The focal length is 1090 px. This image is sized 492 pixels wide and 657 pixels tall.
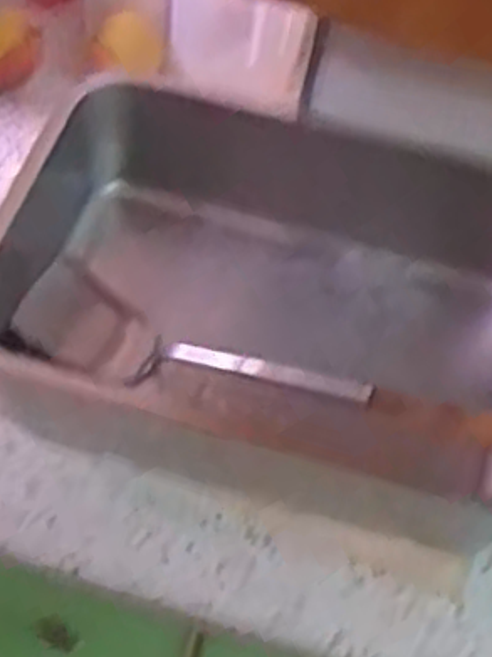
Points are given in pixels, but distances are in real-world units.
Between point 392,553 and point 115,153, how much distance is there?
1.203 feet

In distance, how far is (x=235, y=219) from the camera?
869 mm

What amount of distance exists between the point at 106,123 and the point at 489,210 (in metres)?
0.291

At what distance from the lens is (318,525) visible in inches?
27.51

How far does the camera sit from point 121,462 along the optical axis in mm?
709

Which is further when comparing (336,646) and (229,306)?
(229,306)

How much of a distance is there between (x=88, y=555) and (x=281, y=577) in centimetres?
12.3

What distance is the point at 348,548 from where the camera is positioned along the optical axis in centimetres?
69.2

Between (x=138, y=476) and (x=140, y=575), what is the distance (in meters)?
0.067

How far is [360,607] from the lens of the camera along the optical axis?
0.673 m

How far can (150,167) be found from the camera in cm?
85.0

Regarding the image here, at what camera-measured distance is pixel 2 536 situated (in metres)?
0.681

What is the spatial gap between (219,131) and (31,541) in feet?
1.138

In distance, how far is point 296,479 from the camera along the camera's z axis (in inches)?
27.59

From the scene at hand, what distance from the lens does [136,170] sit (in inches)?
33.47

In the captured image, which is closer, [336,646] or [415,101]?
[336,646]

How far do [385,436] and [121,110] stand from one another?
0.318 metres

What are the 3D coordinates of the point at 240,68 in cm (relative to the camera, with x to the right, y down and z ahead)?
(-0.5, -21.5, 91.2)

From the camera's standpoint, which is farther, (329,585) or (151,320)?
(151,320)

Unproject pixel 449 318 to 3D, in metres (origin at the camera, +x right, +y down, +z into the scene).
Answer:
(0.150, -0.007, 0.828)

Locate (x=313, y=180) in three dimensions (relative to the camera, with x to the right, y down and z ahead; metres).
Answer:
(0.051, -0.114, 0.855)
